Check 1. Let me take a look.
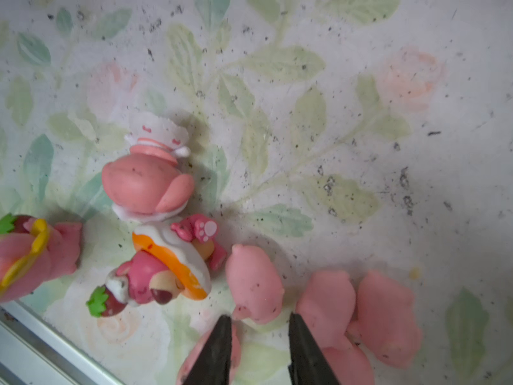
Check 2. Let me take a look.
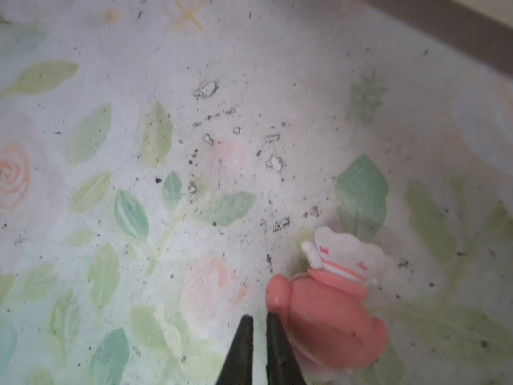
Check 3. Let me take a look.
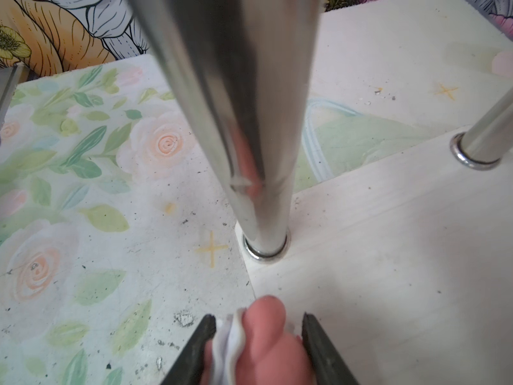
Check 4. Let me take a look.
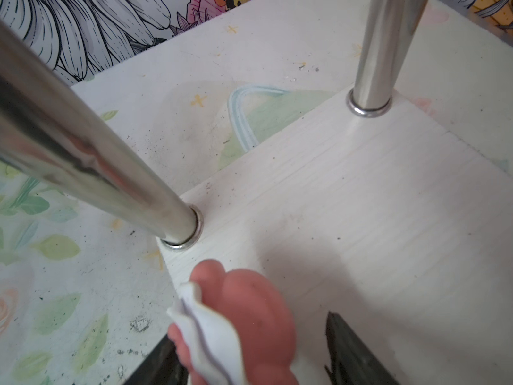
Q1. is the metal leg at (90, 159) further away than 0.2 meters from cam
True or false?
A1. False

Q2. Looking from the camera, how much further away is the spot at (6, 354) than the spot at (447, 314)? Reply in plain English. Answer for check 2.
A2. The front-to-back separation from the spot at (447, 314) back to the spot at (6, 354) is 0.027 meters.

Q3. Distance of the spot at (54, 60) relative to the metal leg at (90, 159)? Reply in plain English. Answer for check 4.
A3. The segment joining the metal leg at (90, 159) and the spot at (54, 60) has a length of 0.437 meters.

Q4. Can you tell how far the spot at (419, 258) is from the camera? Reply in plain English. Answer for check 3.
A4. The z-distance from the camera to the spot at (419, 258) is 0.125 meters.

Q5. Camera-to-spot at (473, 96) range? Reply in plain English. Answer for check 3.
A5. Measured from the camera, the spot at (473, 96) is 0.258 meters away.

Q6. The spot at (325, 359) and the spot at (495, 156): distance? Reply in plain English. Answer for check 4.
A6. Taking depth into account, the spot at (325, 359) and the spot at (495, 156) are 0.230 meters apart.

